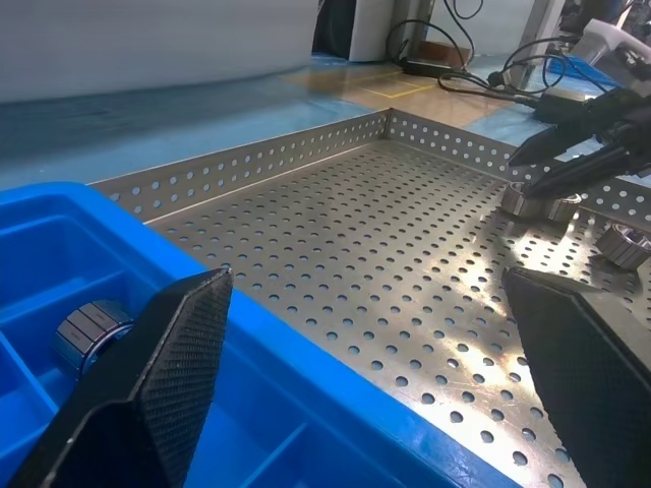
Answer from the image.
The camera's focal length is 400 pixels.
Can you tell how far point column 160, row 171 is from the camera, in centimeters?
approximately 28.5 centimeters
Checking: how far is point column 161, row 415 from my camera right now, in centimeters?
approximately 6.4 centimeters
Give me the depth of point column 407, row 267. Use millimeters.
approximately 282 millimeters
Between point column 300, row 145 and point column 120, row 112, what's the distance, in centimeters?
approximately 23.5 centimeters
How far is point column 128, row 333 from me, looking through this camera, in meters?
approximately 0.070 meters
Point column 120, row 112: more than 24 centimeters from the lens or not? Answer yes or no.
yes
